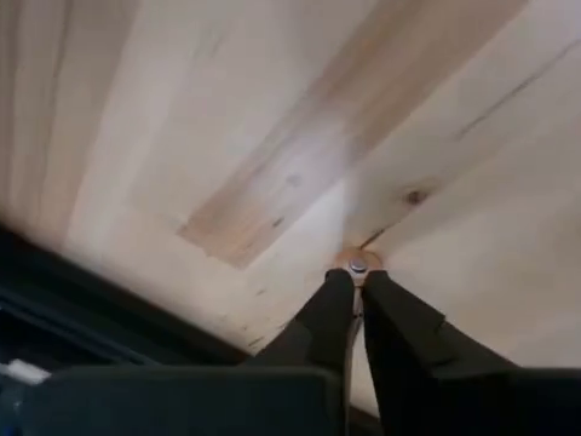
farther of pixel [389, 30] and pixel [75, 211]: Pixel [75, 211]
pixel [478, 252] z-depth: 10.3 cm
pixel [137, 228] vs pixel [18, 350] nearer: Pixel [137, 228]
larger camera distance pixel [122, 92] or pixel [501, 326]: Pixel [501, 326]
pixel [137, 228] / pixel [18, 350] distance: 10.2 cm
